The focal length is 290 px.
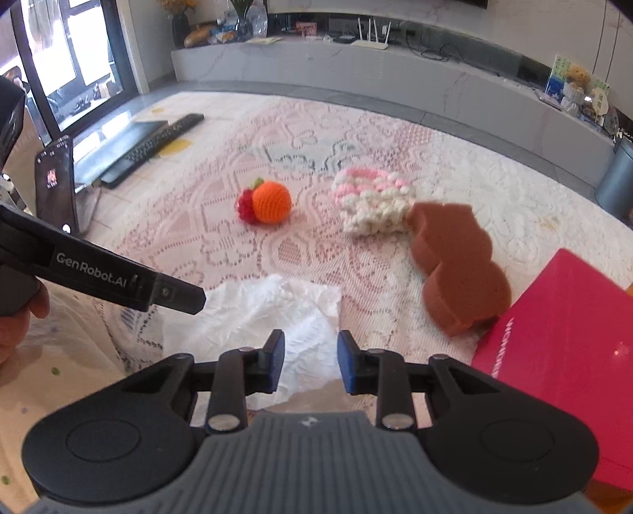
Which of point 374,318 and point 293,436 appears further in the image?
point 374,318

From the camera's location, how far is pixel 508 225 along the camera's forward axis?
293mm

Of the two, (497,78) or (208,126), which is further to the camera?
(497,78)

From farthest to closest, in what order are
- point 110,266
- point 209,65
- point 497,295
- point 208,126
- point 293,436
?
point 209,65, point 208,126, point 497,295, point 110,266, point 293,436

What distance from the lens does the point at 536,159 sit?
44.65 inches

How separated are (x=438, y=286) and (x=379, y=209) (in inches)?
3.69

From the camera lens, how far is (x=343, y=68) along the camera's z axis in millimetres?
1392

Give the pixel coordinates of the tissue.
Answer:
(276, 324)

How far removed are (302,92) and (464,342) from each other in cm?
172.6

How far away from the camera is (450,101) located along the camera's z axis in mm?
1246

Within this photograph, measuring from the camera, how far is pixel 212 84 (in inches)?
70.40

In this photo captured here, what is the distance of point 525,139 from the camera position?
114.3 cm

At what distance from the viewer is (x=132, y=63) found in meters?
1.69

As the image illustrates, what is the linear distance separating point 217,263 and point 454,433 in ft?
0.83

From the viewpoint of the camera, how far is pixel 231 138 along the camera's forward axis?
0.41m

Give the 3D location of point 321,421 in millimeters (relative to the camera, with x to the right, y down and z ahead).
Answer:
(2, 33, 57)

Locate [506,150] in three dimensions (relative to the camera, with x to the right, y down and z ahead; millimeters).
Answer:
(972, -584, 1171)

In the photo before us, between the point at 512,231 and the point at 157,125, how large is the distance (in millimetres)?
598
